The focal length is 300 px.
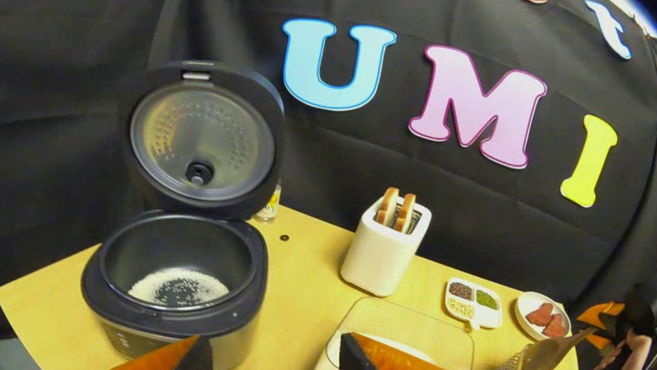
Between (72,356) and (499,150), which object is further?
(499,150)

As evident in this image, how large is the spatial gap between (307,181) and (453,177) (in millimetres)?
423

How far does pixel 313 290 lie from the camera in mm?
530

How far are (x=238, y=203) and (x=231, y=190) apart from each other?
2.4cm

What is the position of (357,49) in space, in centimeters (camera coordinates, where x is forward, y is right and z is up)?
(73.1, 9.5, 42.4)

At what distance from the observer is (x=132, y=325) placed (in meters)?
0.201

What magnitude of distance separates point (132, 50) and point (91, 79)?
0.640 feet

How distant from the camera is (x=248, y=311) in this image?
0.272 meters

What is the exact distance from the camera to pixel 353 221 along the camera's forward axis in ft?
2.841

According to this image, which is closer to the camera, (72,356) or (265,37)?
(72,356)

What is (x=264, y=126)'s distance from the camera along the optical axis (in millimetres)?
341

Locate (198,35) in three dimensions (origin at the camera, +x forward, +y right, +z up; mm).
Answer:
(811, -413, 602)

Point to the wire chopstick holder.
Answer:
(514,367)

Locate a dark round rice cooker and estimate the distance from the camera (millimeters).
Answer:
[176,297], 354 millimeters

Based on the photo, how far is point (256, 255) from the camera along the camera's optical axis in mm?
367

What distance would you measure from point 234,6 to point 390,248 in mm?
950

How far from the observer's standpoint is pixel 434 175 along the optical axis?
2.535 feet

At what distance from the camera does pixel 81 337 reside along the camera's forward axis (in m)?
0.250
